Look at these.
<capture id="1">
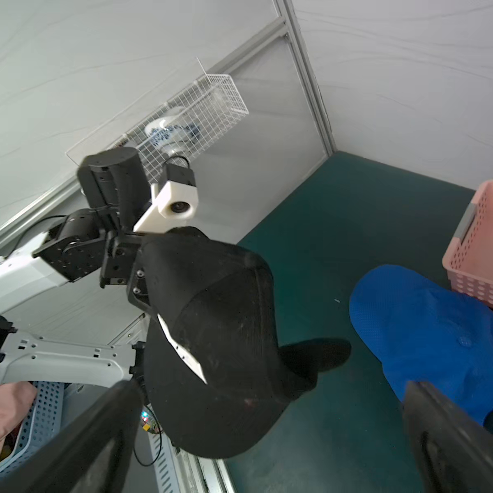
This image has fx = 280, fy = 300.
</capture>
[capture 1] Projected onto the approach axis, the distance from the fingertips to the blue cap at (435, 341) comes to 23.3 centimetres.
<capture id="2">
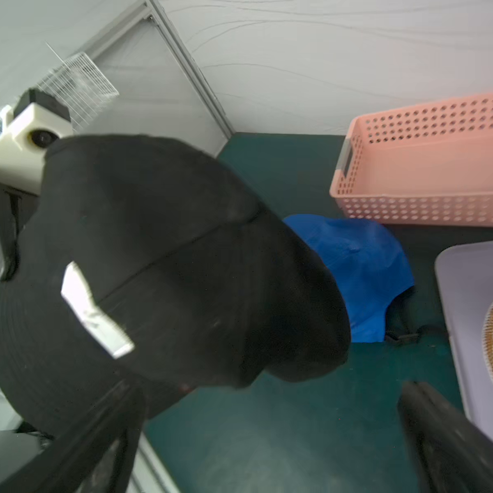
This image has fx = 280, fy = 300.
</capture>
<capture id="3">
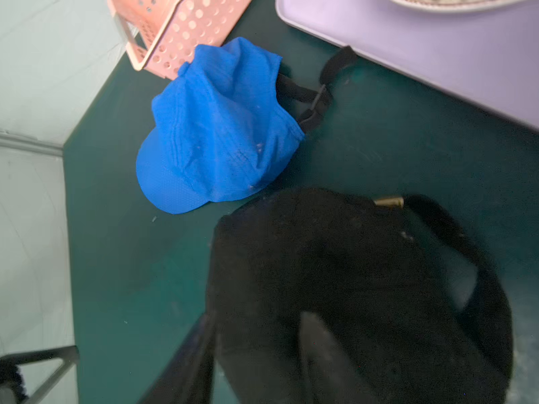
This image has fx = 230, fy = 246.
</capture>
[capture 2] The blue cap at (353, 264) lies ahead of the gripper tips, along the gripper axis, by 27.1 centimetres.
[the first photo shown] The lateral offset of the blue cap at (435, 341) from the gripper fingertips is 23.7 centimetres right.
